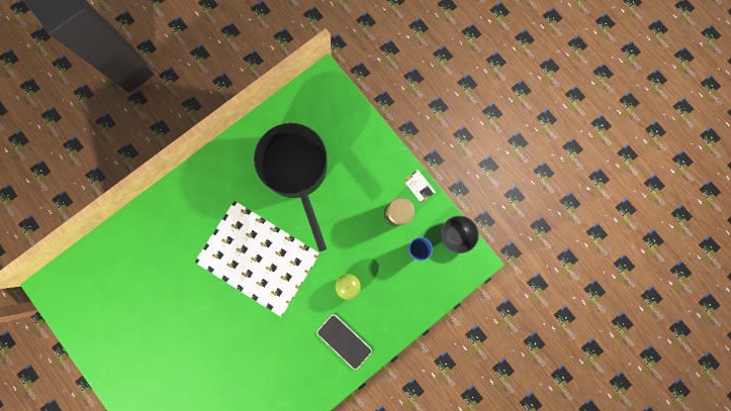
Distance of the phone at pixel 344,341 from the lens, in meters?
1.28 m.
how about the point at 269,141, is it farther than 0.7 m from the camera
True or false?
True.
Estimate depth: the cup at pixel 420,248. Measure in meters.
1.32 m.
